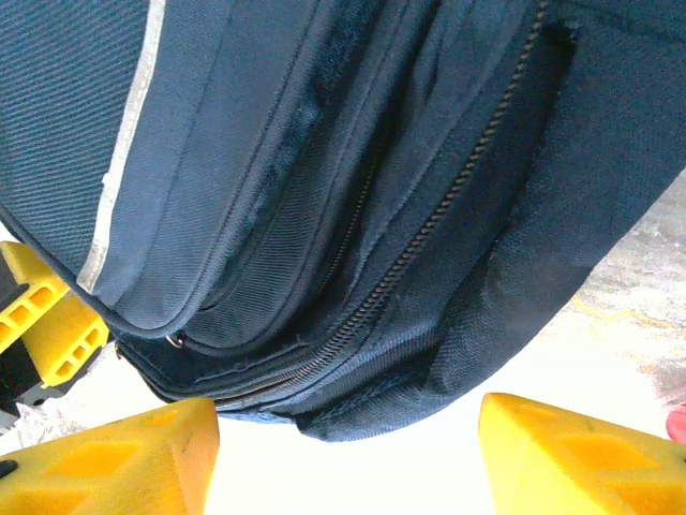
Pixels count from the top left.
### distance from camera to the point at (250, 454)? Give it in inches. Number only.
9.9

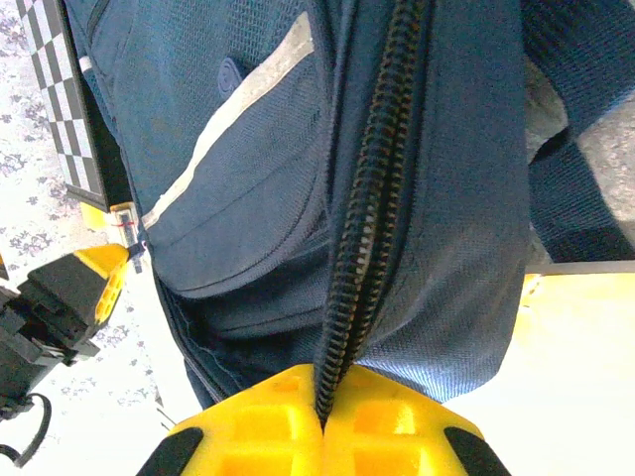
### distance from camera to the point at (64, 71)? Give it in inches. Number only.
15.5

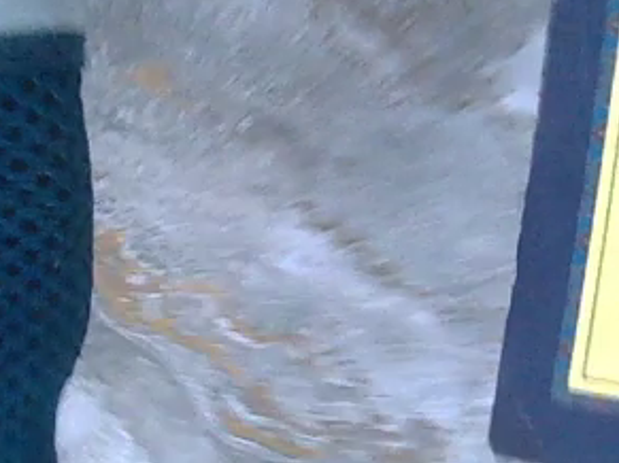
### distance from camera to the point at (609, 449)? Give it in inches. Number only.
5.2

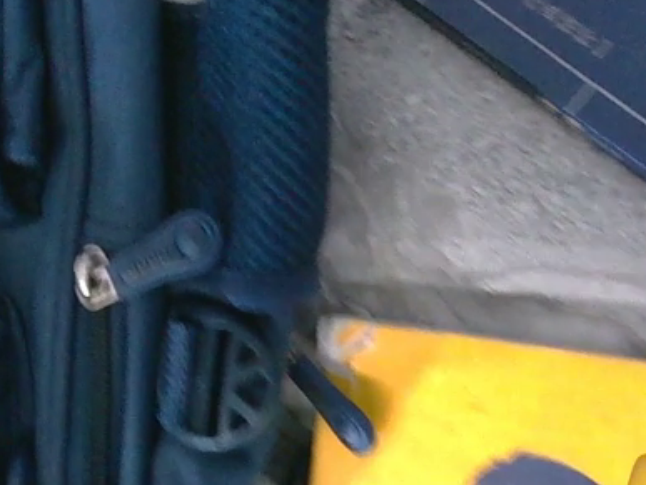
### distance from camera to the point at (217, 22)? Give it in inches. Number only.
5.6

